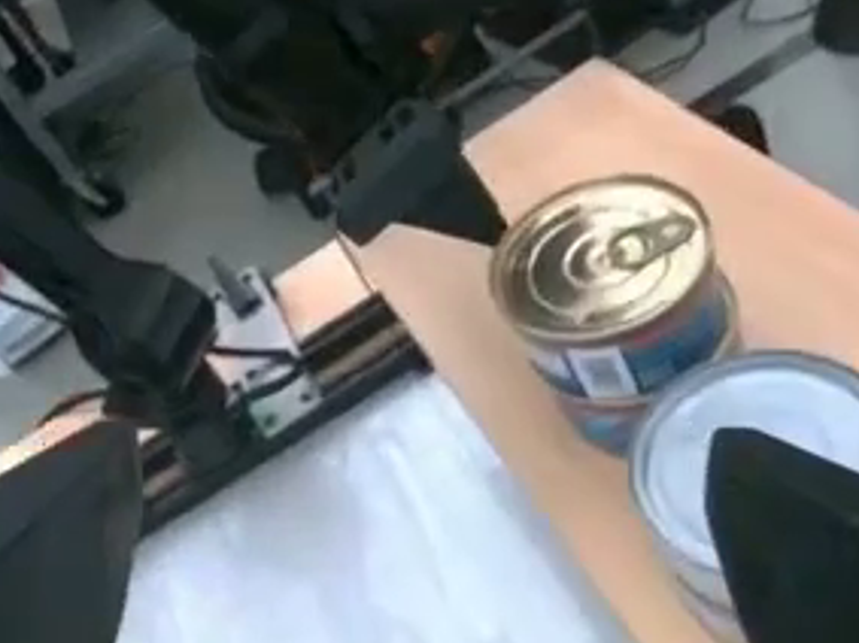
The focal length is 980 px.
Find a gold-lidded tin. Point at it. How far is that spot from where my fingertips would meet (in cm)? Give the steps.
Where the fingertips would meet: pixel (434, 461), depth: about 10.9 cm
Gold-lidded tin: pixel (611, 289), depth: about 36.7 cm
Ahead = object depth - fingertip depth = 36.7 - 10.9 = 25.8 cm
Right of the fingertips: about 9.1 cm
Down from the fingertips: about -2.0 cm
Straight-line distance = sqrt(ahead^2 + right^2 + down^2) = sqrt(25.8^2 + 9.1^2 + (-2.0)^2) = 27.4 cm
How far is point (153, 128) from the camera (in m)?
3.181
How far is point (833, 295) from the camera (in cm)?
41.8
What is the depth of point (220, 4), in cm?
38.8
